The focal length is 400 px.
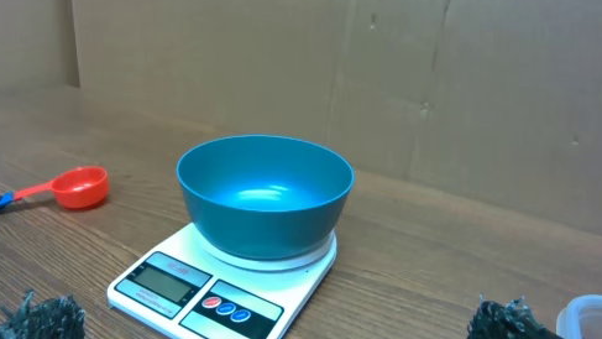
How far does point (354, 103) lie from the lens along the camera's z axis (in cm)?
64.3

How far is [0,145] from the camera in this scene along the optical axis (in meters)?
0.616

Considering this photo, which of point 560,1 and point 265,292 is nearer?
point 265,292

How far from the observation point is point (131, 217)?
46.3 centimetres

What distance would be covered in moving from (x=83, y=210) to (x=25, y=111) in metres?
0.452

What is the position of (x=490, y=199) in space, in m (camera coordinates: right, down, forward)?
(0.272, 0.044, 0.592)

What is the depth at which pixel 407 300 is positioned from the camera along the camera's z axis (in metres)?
0.382

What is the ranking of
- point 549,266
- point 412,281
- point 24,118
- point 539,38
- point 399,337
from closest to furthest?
1. point 399,337
2. point 412,281
3. point 549,266
4. point 539,38
5. point 24,118

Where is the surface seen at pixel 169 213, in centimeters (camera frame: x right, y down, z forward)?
(-16.0, 5.4, 48.0)

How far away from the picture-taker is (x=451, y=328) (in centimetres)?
35.5

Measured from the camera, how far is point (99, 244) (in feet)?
1.345

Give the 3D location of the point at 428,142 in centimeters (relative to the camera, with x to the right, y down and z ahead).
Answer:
(18.9, -3.9, 60.8)

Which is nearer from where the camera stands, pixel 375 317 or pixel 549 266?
pixel 375 317

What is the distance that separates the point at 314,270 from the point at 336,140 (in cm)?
33.9

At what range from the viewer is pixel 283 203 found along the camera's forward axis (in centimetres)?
44.5

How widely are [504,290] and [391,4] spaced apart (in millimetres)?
397

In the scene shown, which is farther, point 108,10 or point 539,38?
point 108,10

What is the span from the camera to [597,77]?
49.4cm

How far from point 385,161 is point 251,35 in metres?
0.312

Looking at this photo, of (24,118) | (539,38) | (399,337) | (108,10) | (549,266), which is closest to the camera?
(399,337)

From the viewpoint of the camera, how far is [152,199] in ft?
1.655

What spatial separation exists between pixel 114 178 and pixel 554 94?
589 mm

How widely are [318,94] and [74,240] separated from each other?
1.380 ft
